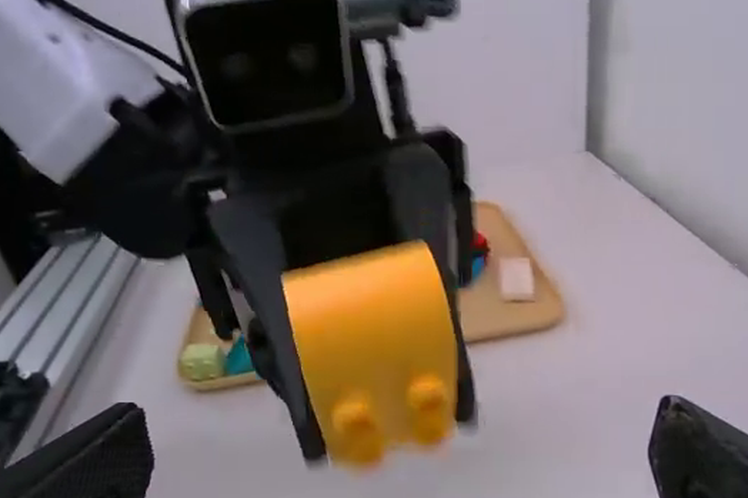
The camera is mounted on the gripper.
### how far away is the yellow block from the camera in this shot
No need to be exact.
12 centimeters or so.

